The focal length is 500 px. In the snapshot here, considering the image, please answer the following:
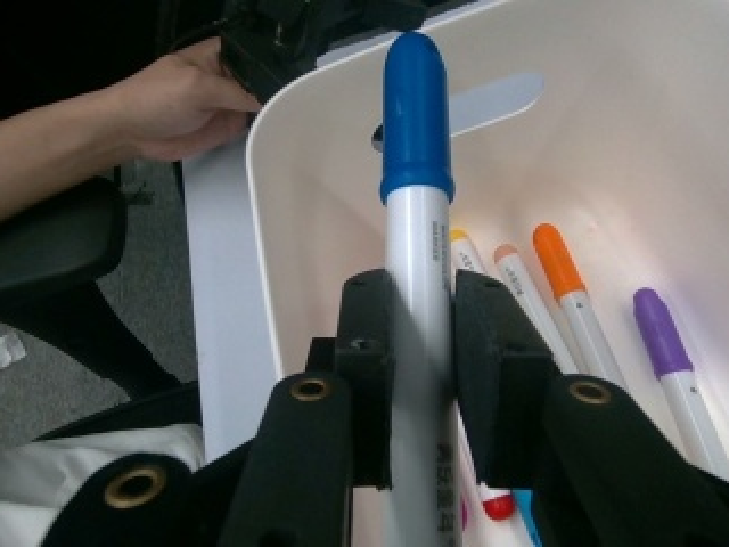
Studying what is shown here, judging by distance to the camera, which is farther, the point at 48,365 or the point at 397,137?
the point at 48,365

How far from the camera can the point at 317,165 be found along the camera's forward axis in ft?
0.731

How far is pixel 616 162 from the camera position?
254 mm

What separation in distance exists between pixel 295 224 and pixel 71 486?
304 mm

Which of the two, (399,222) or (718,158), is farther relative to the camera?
(718,158)

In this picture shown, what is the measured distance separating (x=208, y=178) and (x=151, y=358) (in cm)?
26.0

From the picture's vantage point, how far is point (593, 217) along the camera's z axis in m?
0.285

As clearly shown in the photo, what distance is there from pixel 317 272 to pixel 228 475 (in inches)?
5.95

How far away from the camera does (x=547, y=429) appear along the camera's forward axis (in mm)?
68

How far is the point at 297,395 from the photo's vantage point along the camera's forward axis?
6.9 centimetres

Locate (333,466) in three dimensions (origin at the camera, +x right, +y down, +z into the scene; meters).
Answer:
(-0.003, 0.022, 0.056)

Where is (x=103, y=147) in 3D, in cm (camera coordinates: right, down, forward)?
(-17.1, -8.3, 32.4)

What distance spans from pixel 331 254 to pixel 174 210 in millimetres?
1141

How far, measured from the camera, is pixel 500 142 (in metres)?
0.249

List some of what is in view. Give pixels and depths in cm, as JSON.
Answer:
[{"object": "blue-capped marker", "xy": [415, 194], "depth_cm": 10.6}, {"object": "orange-capped marker", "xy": [559, 267], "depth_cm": 26.5}, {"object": "purple-capped marker", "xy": [661, 336], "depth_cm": 23.9}]

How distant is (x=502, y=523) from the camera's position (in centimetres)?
23.1

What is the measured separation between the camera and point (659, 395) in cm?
24.0

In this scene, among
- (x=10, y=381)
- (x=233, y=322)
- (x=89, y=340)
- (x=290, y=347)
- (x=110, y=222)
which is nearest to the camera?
(x=290, y=347)
